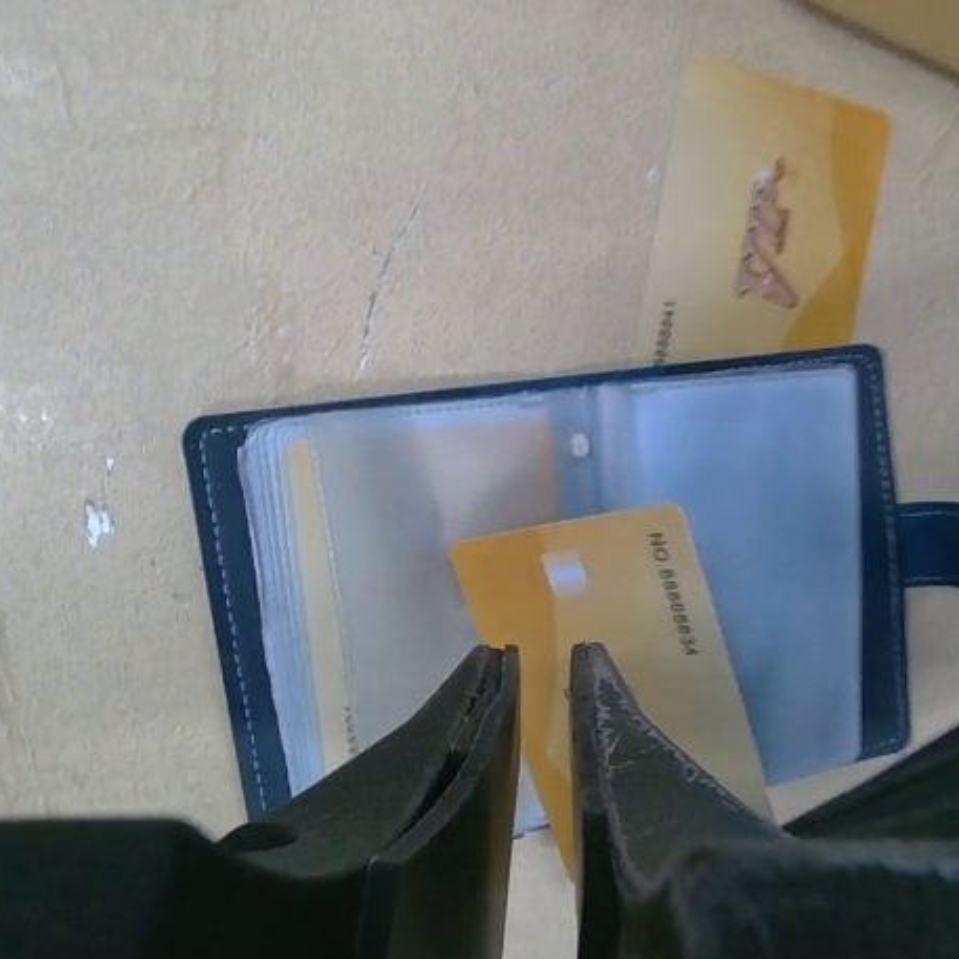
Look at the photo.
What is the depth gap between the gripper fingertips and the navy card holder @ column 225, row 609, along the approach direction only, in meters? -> 0.031 m
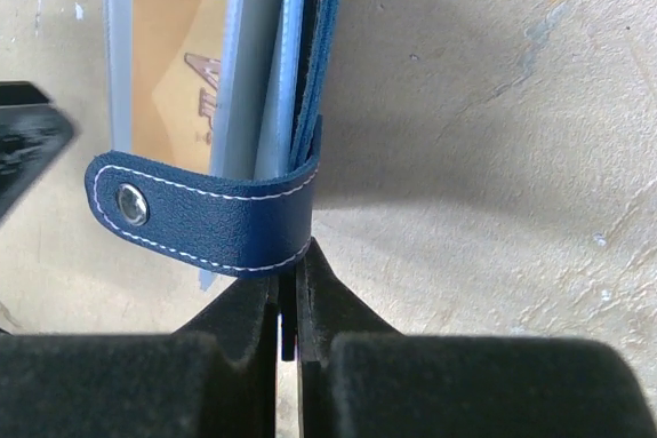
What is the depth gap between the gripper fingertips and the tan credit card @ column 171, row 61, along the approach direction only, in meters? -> 0.057 m
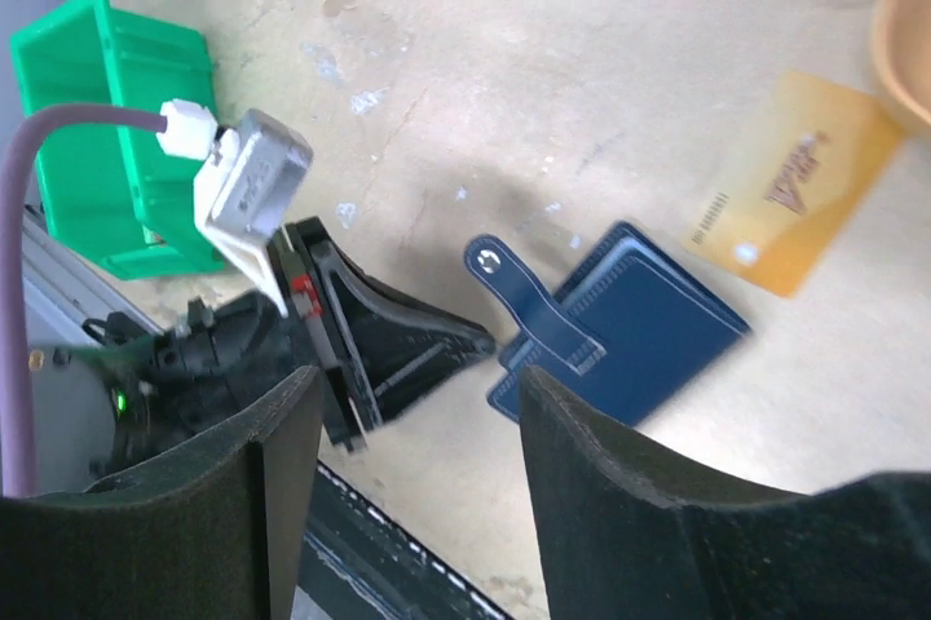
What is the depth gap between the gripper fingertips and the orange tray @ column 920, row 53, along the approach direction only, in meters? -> 0.131 m
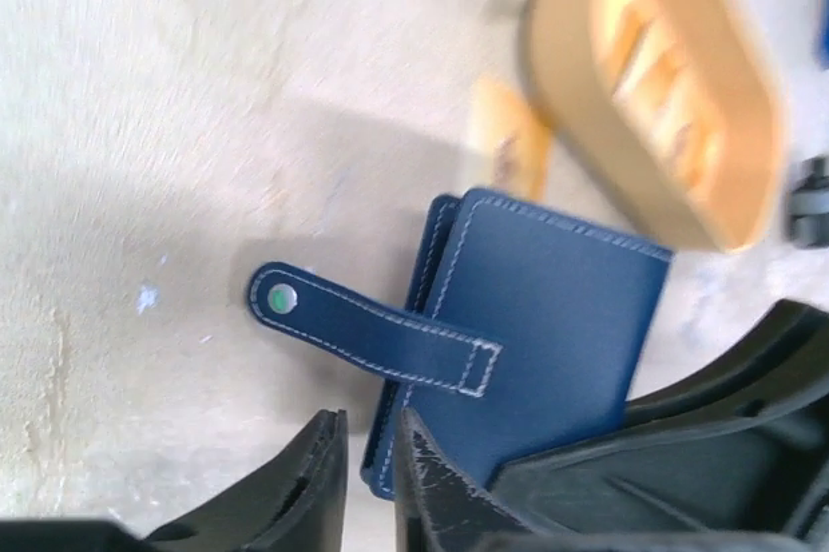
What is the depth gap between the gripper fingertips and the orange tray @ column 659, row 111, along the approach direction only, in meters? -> 0.218 m
